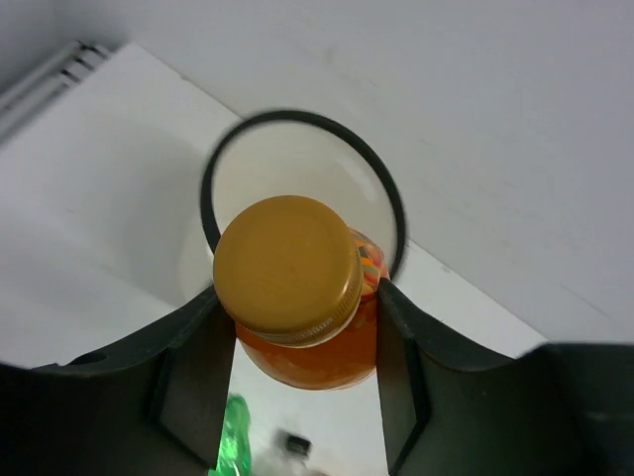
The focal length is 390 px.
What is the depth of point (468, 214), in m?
0.605
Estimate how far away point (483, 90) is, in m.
0.439
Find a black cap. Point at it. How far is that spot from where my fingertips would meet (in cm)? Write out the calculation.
Where the fingertips would meet: at (304, 286), depth: about 14.9 cm
Black cap: at (295, 445), depth: about 46.9 cm
Ahead = object depth - fingertip depth = 46.9 - 14.9 = 32.0 cm
Right of the fingertips: about -2.3 cm
Down from the fingertips: about 23.0 cm
Straight-line distance = sqrt(ahead^2 + right^2 + down^2) = sqrt(32.0^2 + (-2.3)^2 + 23.0^2) = 39.5 cm
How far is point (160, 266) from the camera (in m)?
0.491
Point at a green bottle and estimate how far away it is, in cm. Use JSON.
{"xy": [234, 455], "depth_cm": 42.1}
